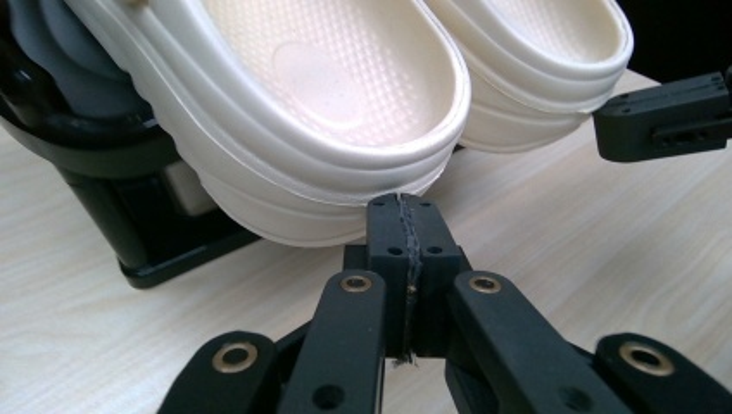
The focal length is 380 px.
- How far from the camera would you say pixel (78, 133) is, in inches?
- 5.4 inches
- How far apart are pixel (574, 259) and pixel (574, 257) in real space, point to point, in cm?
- 0.2 centimetres
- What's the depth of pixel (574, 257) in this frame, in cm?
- 24.4 centimetres
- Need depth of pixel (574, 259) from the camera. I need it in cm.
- 24.3 centimetres
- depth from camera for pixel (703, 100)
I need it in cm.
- 13.4 centimetres
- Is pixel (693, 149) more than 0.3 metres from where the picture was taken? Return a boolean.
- false
